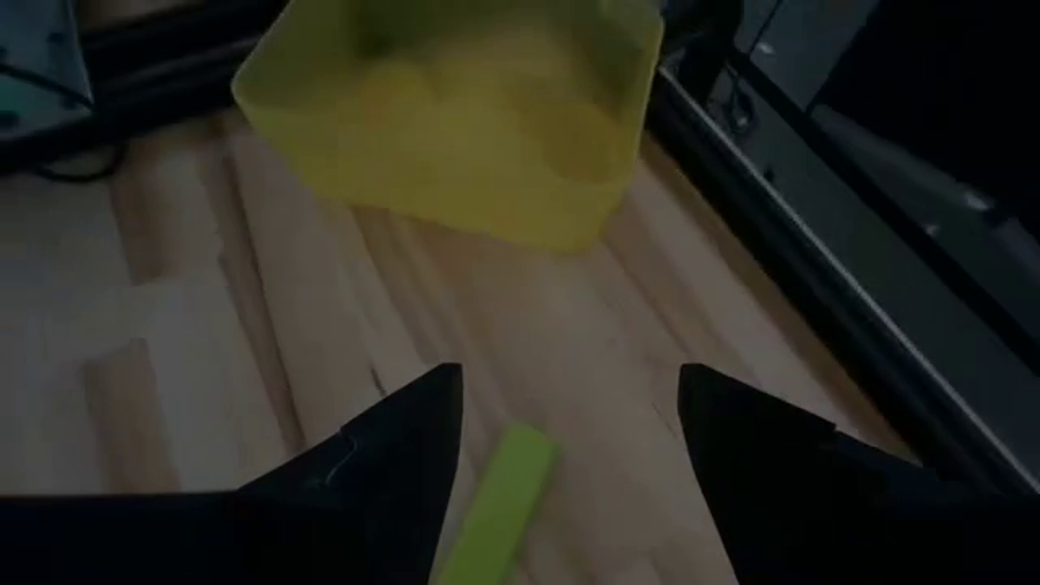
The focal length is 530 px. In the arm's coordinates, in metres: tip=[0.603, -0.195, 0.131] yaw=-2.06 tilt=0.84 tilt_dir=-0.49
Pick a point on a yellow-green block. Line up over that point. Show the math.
Yellow-green block: pixel (506, 486)
Spot straight below the gripper: (550, 476)
Offset right in the image ≈ -0.018 m
Offset up in the image ≈ -0.004 m
Image right, in the arm's axes = (cos(yaw), sin(yaw)) = (cos(-2.06), sin(-2.06)) = (-0.470, -0.883)
Image up, in the arm's axes = (-sin(yaw), cos(yaw)) = (0.883, -0.470)
Move = offset right × image right + offset up × image up = -0.018 × (-0.470, -0.883) + (-0.004) × (0.883, -0.470) = (0.005, 0.018) m
New position = tip + move = (0.603, -0.195) + (0.005, 0.018) = (0.608, -0.177) m
Length of the move = √(0.005² + 0.018²) = 0.019 m
Already lined up (within 0.02 m)? 0.019 < 0.02, so yes
